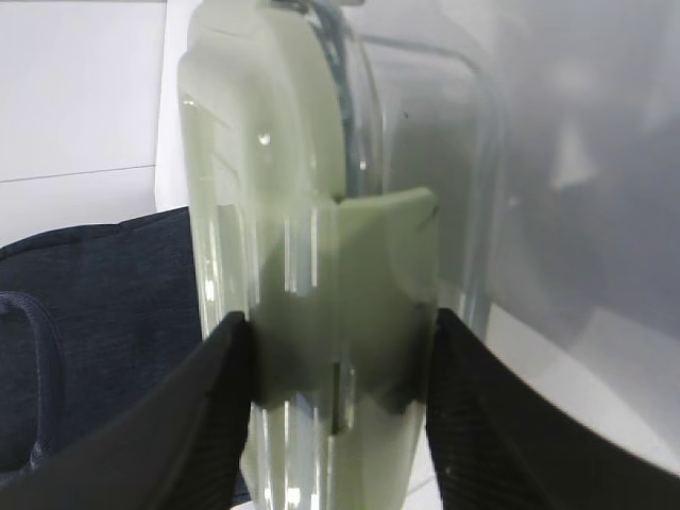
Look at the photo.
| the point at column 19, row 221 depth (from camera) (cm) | 94.5 |
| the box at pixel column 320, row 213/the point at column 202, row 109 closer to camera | box at pixel column 320, row 213 |
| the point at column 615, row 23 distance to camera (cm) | 9.2 |
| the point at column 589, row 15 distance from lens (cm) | 9.7 |
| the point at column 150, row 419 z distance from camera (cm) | 7.6 |
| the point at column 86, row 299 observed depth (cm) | 36.2 |
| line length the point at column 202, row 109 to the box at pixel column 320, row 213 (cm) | 6.0 |
